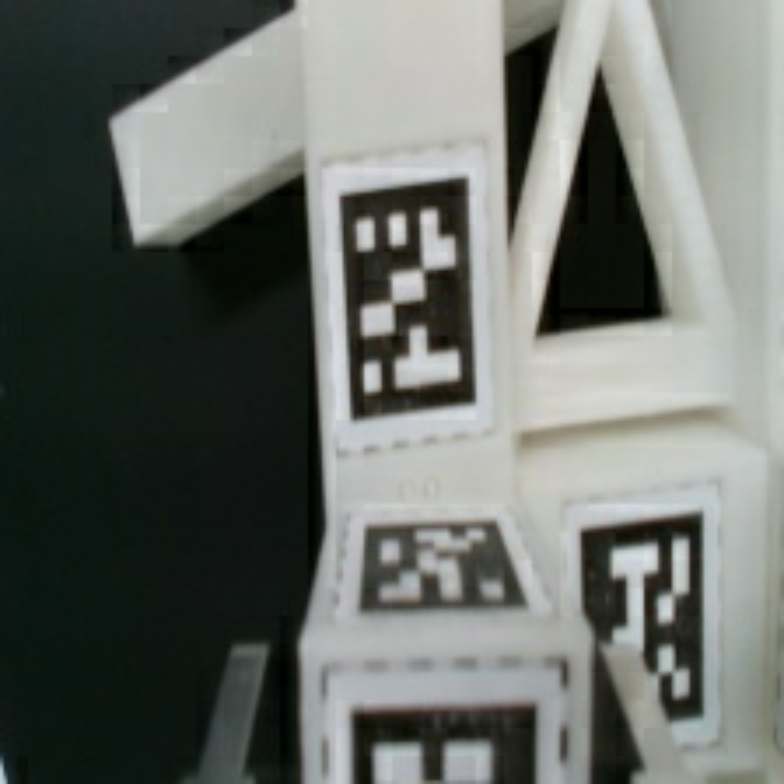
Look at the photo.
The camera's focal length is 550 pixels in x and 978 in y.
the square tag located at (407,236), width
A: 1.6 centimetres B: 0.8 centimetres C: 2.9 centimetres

C

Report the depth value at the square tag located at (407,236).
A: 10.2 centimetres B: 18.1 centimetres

A

